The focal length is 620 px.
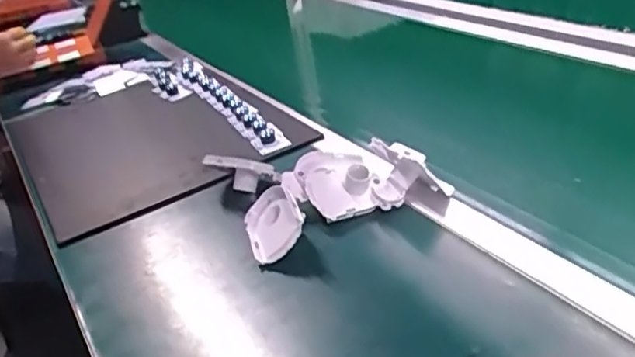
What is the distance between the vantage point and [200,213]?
735mm

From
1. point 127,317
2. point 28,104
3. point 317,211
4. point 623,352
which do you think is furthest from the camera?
point 28,104

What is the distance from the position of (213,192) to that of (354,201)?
0.20 m

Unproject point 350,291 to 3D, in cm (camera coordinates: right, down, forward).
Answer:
(3.0, 10.4, 57.4)

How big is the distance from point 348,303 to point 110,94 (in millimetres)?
692

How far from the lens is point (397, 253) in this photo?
0.63m

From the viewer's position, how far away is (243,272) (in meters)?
0.62

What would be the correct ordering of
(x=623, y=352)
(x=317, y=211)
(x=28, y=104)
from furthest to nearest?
(x=28, y=104), (x=317, y=211), (x=623, y=352)

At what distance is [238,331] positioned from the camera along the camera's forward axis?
1.768ft

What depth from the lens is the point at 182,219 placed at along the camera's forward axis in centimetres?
73.1

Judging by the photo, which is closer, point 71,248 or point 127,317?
point 127,317

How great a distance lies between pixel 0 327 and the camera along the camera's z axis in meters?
1.51

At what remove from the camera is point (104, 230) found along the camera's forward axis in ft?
2.37

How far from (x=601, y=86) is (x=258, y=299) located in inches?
49.49

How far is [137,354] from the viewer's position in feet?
1.78

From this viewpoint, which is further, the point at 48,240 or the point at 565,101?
the point at 565,101

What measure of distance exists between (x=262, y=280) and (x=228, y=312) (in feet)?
0.18

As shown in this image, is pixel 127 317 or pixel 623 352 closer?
pixel 623 352

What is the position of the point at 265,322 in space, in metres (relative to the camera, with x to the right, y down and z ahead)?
(-0.046, 0.128, 0.552)

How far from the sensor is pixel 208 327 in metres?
0.55

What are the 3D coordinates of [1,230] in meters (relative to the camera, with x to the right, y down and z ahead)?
(-0.565, 0.094, 1.112)

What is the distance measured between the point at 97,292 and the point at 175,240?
102mm

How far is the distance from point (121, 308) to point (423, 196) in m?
0.33
